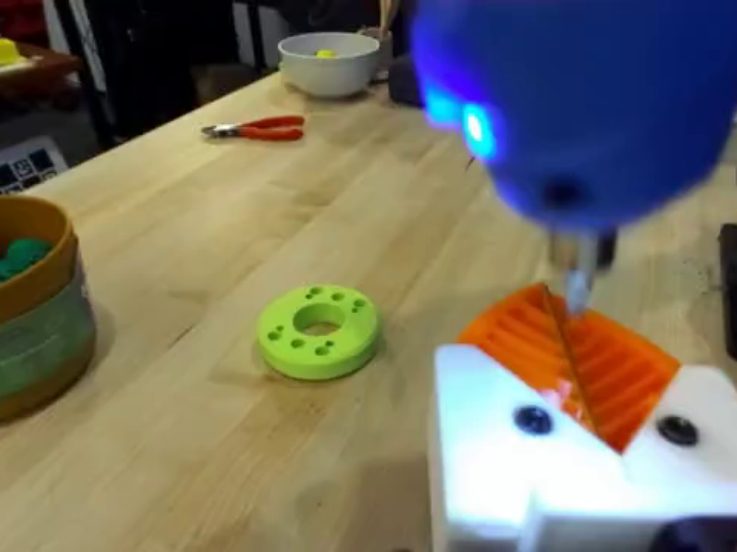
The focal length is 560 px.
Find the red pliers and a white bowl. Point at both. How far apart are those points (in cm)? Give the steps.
Red pliers: at (252, 131), depth ≈ 72.9 cm
White bowl: at (329, 63), depth ≈ 78.5 cm
Offset in the image plane ≈ 14.4 cm
Depth offset = 78.5 - 72.9 = 5.6 cm
Distance = √(offset in the image plane² + depth offset²) = √(14.4² + 5.6²) = 15.5 cm
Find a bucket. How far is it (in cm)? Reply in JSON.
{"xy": [14, 347], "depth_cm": 32.7}
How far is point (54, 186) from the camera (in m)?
0.62
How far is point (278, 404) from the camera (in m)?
0.37
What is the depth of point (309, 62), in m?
0.79
